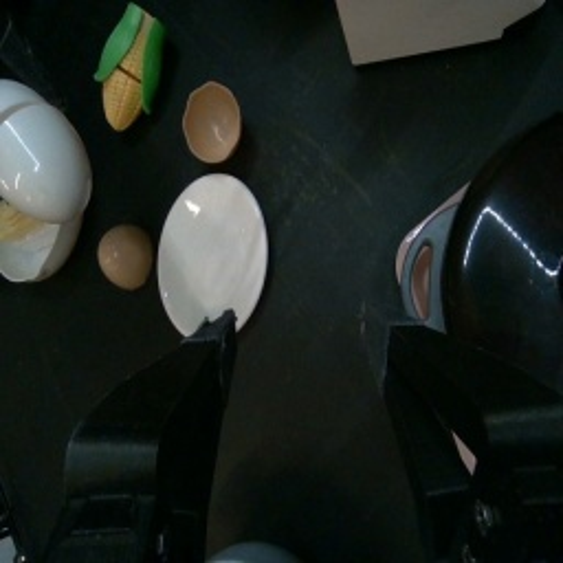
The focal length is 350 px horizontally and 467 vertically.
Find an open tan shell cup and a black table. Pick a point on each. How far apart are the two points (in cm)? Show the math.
Open tan shell cup: at (212, 122), depth ≈ 26.7 cm
Black table: at (330, 177), depth ≈ 24.9 cm
Difference across the image ≈ 9.6 cm
Depth difference = 26.7 − 24.9 = 1.8 cm
Straight-line distance = √(difference across the image² + depth difference²) = √(9.6² + 1.8²) = 9.8 cm
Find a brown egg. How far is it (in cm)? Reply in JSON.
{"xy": [124, 258], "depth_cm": 28.8}
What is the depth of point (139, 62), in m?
0.290
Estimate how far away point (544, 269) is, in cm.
13.8
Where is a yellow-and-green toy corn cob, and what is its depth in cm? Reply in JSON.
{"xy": [128, 62], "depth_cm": 28.7}
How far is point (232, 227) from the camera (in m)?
0.271
